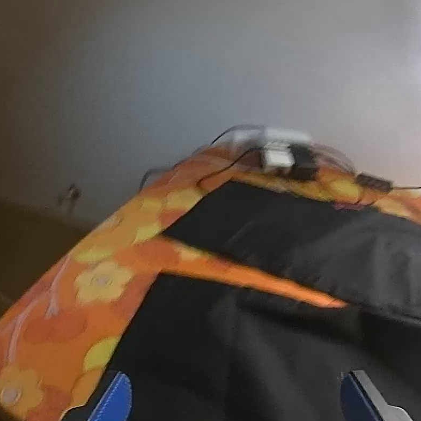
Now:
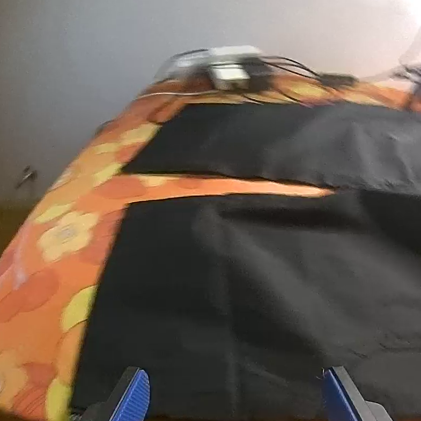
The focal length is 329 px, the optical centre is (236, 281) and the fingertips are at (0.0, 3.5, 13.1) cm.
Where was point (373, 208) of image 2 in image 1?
[367, 328]
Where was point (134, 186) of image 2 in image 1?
[168, 254]
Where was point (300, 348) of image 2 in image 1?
out of view
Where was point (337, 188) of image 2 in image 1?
[343, 301]
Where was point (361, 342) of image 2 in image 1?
out of view
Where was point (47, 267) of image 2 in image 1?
[80, 307]
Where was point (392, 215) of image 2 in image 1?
[383, 337]
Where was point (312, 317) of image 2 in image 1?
[290, 412]
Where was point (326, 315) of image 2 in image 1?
[302, 412]
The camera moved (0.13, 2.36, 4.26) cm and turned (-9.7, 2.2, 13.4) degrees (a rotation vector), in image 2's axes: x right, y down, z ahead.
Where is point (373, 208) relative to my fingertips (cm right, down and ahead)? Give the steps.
In image 1: (367, 328)
Lens distortion: too large to triangulate
Depth ~ 22.9 cm
Right of the camera ~ 10.3 cm
Down from the camera ~ -5.5 cm
Offset = (right, down, depth) - fingertips = (10.3, -5.5, 22.9) - (0.0, 3.5, 13.1) = (10.3, -9.0, 9.8) cm
Would the fingertips close on that exact spot? no
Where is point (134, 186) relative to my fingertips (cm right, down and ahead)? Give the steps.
In image 1: (168, 254)
Lens distortion: too large to triangulate
Depth ~ 29.9 cm
Right of the camera ~ -9.9 cm
Down from the camera ~ -9.2 cm
Offset = (right, down, depth) - fingertips = (-9.9, -9.2, 29.9) - (0.0, 3.5, 13.1) = (-9.9, -12.7, 16.8) cm
Would the fingertips close on that exact spot? no
